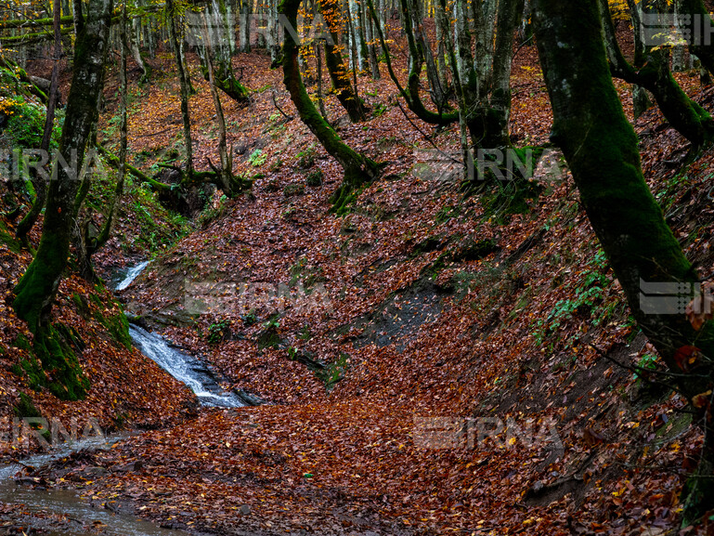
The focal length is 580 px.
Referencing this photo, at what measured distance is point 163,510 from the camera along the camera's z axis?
228 inches

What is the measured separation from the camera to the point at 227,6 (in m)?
31.6

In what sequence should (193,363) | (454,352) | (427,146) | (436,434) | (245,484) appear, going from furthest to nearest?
1. (427,146)
2. (193,363)
3. (454,352)
4. (436,434)
5. (245,484)

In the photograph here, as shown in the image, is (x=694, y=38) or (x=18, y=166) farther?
(x=18, y=166)

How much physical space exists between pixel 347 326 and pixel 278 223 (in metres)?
6.06

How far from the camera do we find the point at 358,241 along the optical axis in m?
17.0

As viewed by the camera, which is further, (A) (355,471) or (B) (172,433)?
(B) (172,433)

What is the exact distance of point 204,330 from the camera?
16010 mm

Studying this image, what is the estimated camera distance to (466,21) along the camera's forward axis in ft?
51.8

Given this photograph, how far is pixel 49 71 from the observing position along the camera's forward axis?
35.3m

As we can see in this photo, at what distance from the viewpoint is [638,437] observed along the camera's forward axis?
5.58 meters

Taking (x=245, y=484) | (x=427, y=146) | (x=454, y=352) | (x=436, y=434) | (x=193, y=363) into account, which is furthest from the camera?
(x=427, y=146)

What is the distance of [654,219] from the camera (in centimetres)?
416

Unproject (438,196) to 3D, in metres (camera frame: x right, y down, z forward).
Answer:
(2.26, -1.98, 16.38)

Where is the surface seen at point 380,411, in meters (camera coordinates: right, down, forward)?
(0.44, 2.71, 11.00)

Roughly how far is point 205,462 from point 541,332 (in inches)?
218

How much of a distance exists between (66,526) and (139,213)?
58.8 ft

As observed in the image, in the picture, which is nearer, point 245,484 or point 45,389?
point 245,484

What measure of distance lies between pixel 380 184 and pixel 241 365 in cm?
733

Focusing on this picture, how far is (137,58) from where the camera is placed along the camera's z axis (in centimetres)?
3200

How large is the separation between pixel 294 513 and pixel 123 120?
40.2 feet

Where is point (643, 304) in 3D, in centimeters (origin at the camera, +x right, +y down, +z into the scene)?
(195, 25, 405)

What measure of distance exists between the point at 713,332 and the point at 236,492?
17.2 ft
